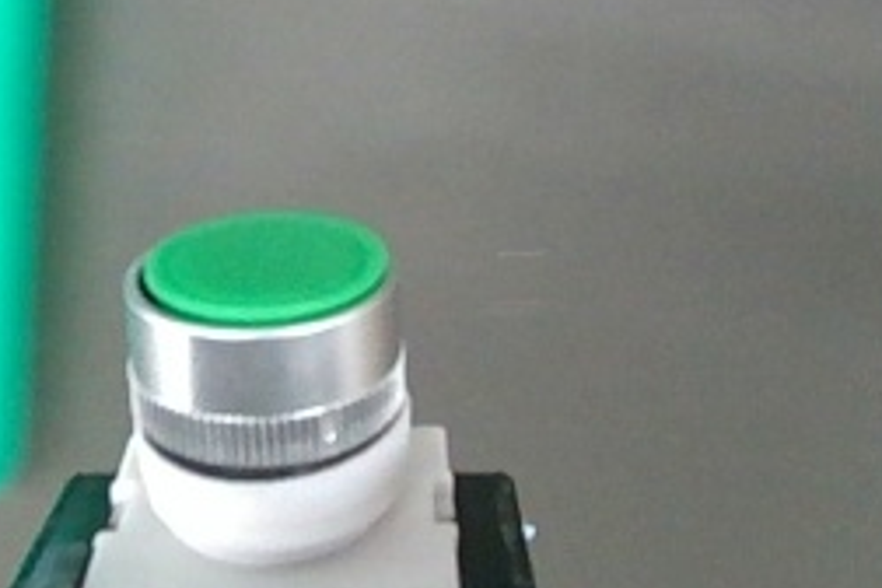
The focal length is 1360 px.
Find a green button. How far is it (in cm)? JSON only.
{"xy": [253, 267], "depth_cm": 14.2}
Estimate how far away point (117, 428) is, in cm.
45.3
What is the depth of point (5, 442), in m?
0.427
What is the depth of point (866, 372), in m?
0.417
